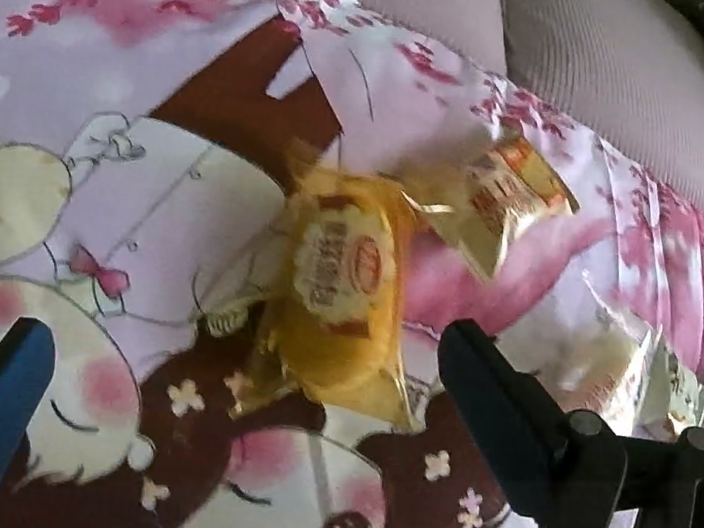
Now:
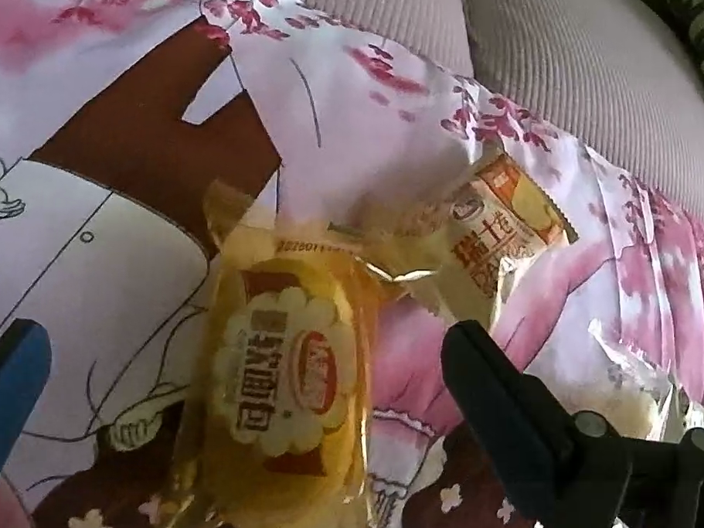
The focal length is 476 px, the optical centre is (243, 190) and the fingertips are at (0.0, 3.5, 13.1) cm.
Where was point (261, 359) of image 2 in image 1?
[328, 254]
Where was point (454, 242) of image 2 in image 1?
[471, 194]
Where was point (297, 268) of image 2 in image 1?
[358, 193]
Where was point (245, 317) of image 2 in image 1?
[318, 225]
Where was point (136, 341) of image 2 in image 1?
[230, 254]
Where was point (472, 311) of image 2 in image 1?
[482, 248]
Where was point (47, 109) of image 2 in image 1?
[158, 79]
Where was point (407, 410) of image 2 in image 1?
[432, 325]
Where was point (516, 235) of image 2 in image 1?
[521, 194]
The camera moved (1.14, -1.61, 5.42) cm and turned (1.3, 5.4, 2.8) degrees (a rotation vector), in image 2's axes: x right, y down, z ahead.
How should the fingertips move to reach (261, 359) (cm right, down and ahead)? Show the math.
In image 1: (328, 254)
Lens distortion: small
Corrected for the turn = (328, 254) rotated by (-1.3, -5.4, -2.8) degrees = (286, 261)
Disparity in y = 261 - 359 = -98 px
Pixels from centre = 261 - 190 = 71 px
Depth = (focal length * move down - pixels from centre * move ahead) / disparity = (476 * (-1.61) - 71 * 5.42) / (-98) = (-766.36 - 384.82) / (-98) = -1151.18 / (-98) = 11.7 cm
Right of the camera: about 0.5 cm
Down from the camera: about 4.3 cm
From the fingertips = (right, down, depth) - fingertips = (0.5, 4.3, 11.7) - (0.0, 3.5, 13.1) = (0.5, 0.8, -1.4) cm
Would closing now pinch that exact spot? yes
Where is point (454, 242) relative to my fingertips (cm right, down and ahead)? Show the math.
In image 1: (471, 194)
Lens distortion: too large to triangulate
Depth by eye: about 15.4 cm
Right of the camera: about 7.4 cm
Down from the camera: about 1.8 cm
From the fingertips = (right, down, depth) - fingertips = (7.4, 1.8, 15.4) - (0.0, 3.5, 13.1) = (7.4, -1.7, 2.3) cm
Would closing now pinch that exact spot? no
